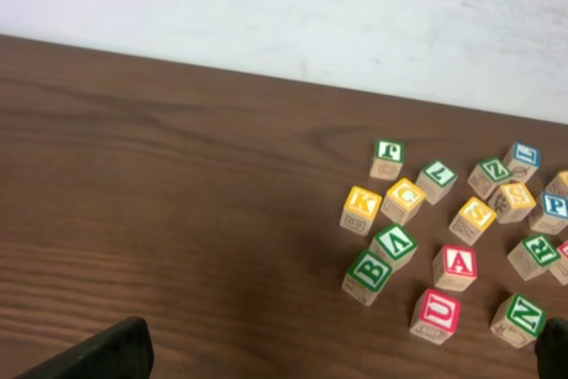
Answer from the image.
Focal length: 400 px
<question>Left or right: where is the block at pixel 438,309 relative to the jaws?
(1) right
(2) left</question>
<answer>1</answer>
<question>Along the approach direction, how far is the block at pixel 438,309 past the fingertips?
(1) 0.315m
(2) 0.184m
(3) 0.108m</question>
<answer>2</answer>
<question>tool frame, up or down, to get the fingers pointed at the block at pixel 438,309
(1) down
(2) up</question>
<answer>1</answer>
